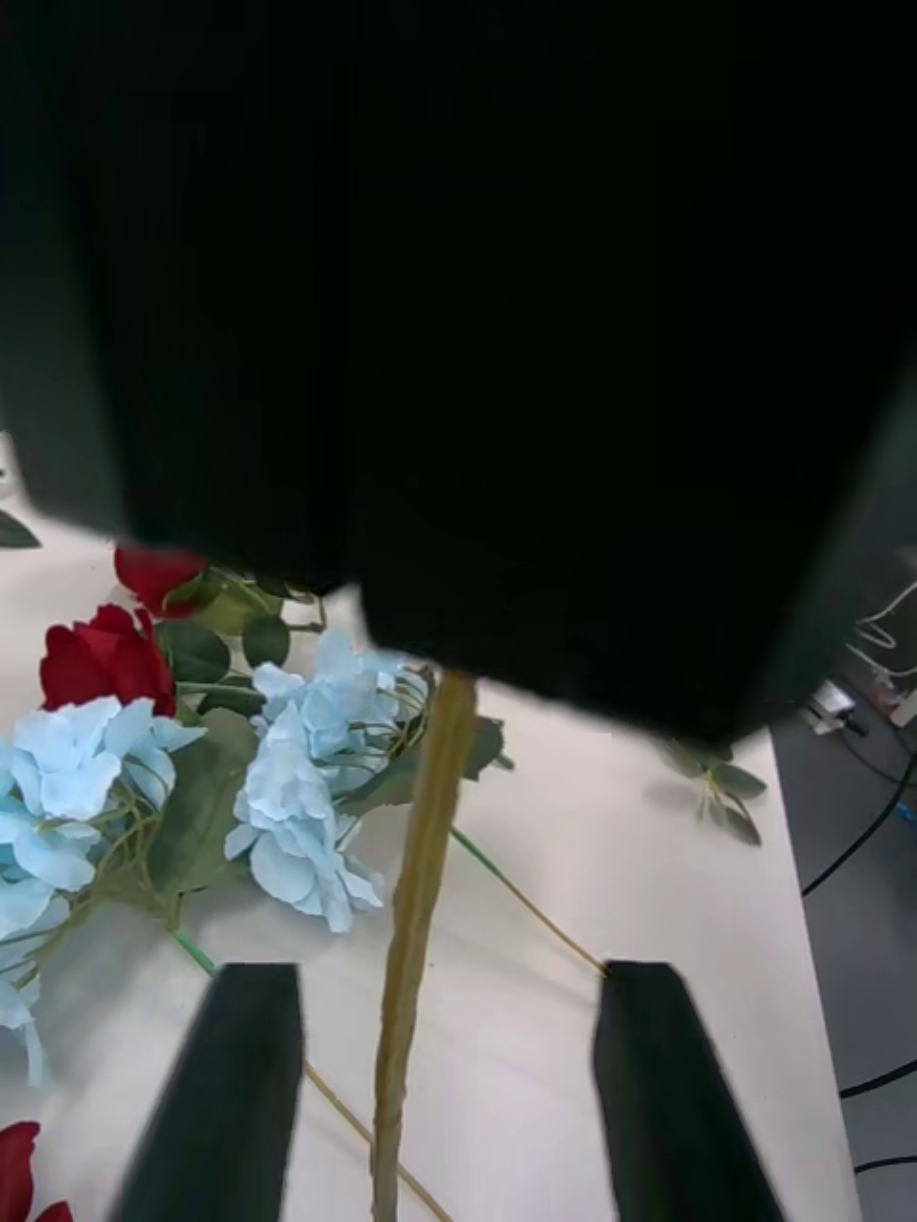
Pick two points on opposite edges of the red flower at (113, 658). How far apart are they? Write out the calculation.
Real span ≈ 6.2 cm
Opposite edges: (47, 656), (165, 661)
Apparent span = √((165 − 47)² + (661 − 656)²) = 118 px
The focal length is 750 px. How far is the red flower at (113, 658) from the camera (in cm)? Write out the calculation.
Distance = focal length × real span / apparent span = 750 × 6.2 / 118 = 39.4 cm
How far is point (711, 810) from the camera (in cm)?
58.4
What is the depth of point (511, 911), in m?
0.434
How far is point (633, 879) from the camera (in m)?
0.493
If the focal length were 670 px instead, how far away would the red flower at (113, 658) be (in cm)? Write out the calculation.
Distance = focal length × real span / apparent span = 670 × 6.2 / 118 = 35.2 cm
